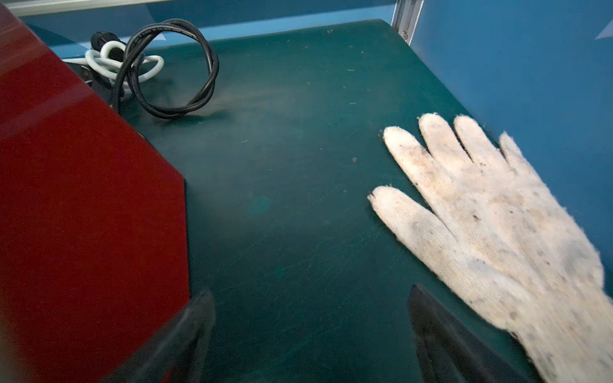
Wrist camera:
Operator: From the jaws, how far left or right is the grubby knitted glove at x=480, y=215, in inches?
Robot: 5.7 inches to the right
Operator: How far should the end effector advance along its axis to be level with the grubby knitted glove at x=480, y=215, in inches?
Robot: 3.5 inches
